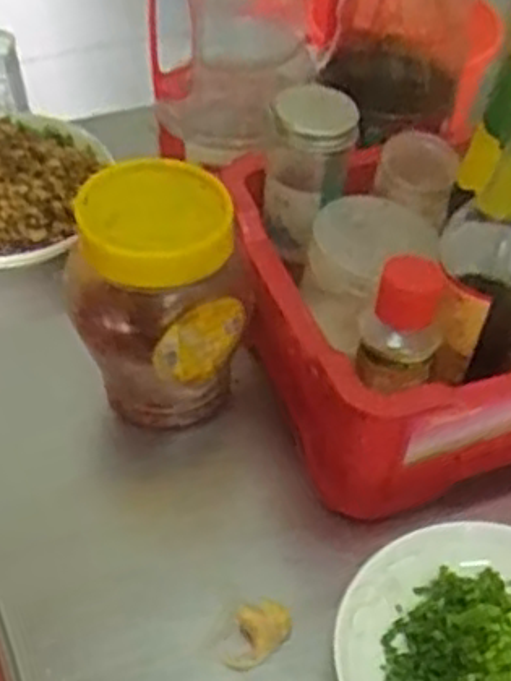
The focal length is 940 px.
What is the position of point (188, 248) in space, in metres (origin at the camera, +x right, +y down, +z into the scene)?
(-0.038, -0.051, 0.567)

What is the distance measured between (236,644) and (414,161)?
337 mm

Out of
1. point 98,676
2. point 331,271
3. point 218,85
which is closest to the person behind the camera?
point 98,676

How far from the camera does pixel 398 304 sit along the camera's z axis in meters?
0.548

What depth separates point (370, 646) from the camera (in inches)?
21.39

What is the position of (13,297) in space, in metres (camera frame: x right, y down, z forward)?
(-0.204, -0.033, 0.821)

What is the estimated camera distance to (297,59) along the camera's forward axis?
0.698 m

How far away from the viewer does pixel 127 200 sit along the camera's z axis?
23.60 inches

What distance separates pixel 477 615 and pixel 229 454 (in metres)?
0.220

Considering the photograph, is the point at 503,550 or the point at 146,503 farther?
the point at 146,503

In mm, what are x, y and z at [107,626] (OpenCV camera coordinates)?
(-92, 177, 563)

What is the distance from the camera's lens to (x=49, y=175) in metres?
0.771

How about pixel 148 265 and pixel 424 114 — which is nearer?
pixel 148 265

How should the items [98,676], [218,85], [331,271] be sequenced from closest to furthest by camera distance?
[98,676] < [331,271] < [218,85]

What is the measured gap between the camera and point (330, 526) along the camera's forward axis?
0.625 m

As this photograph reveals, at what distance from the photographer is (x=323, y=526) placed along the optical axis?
625mm

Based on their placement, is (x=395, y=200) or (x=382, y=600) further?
(x=395, y=200)

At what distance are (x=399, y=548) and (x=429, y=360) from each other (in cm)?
11.8

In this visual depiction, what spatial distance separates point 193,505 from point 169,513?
1.8 cm

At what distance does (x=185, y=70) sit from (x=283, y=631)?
408mm

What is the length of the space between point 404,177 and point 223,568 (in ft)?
0.944

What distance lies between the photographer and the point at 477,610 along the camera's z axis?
1.765 ft

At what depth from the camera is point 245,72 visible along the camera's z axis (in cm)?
69.6
